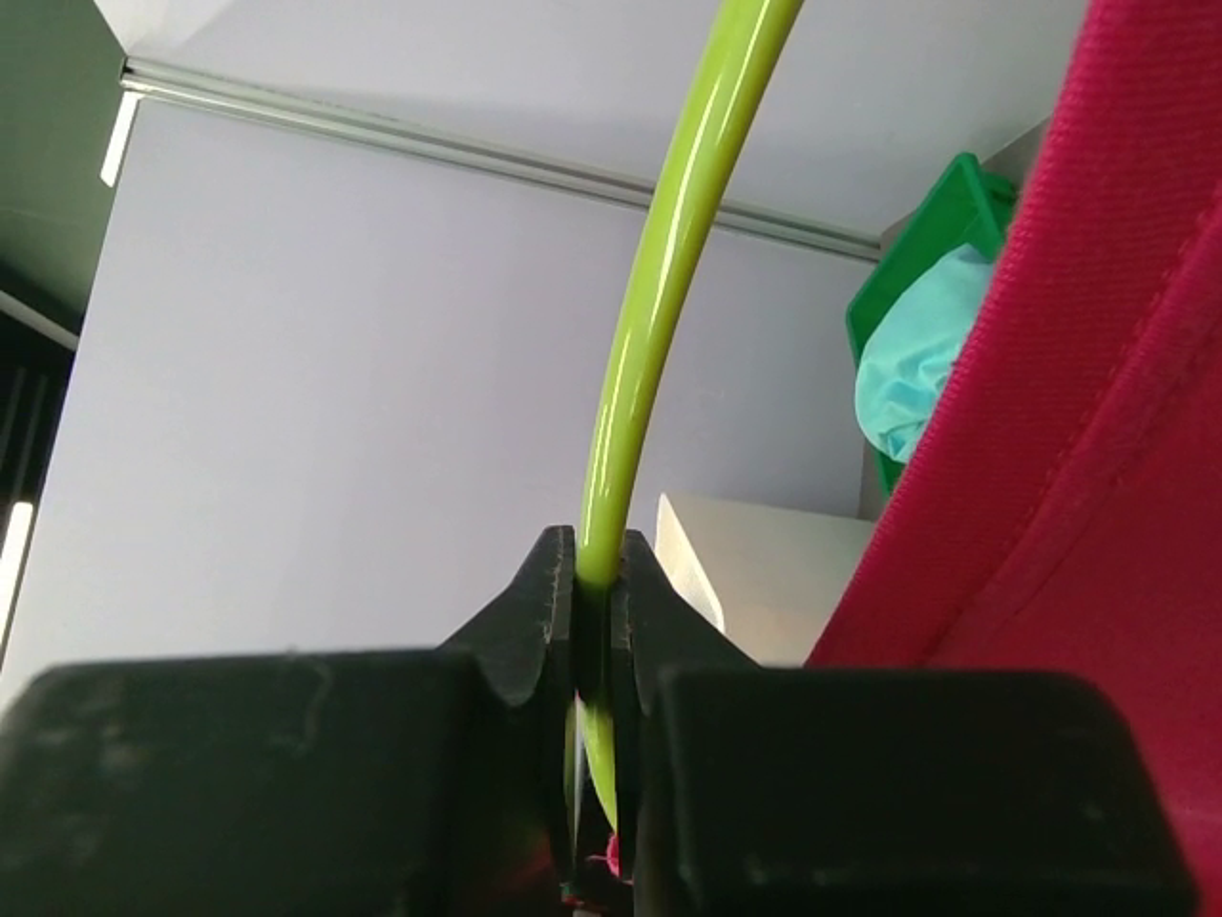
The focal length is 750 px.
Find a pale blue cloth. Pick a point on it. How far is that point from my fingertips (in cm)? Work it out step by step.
Where the fingertips would meet: pixel (599, 548), depth ≈ 14.9 cm
Pale blue cloth: pixel (909, 354), depth ≈ 67.1 cm
Forward = object depth - fingertip depth = 67.1 - 14.9 = 52.2 cm
Right of the fingertips ≈ 27.0 cm
Down from the fingertips ≈ -11.1 cm
Distance = sqrt(forward^2 + right^2 + down^2) = sqrt(52.2^2 + 27.0^2 + (-11.1)^2) = 59.8 cm
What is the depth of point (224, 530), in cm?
80.0
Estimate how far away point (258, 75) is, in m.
0.83
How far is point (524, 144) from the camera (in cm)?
89.8
